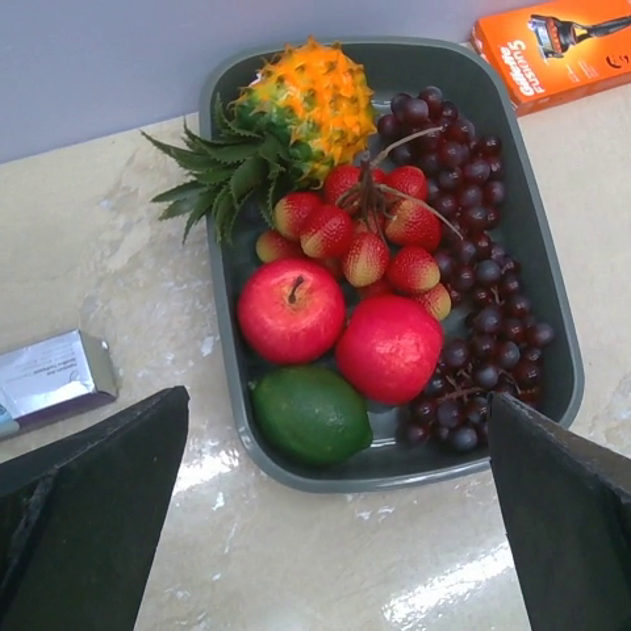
In this wrist-cam shot, is the fruit tray at (x=555, y=322) on the left or the right side of the fingers?
(A) left (B) right
Answer: (B)
how far forward along the gripper's axis is the fruit tray at (x=555, y=322) relative to the finger tips
(A) 17.7 cm (B) 4.2 cm (C) 8.6 cm
Answer: (A)
